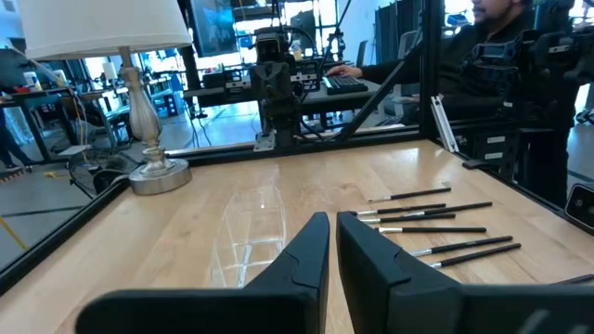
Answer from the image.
From where the picture was taken, the surface at <28, 147> is about 4.1 meters away.
From where the picture was taken, the surface at <95, 127> is about 4.2 meters away.
From where the picture was taken, the surface at <362, 119> is about 0.8 meters away.
From where the picture was taken, the surface at <332, 110> is about 1.3 meters away.
From where the picture was taken, the surface at <32, 230> is about 2.5 meters away.
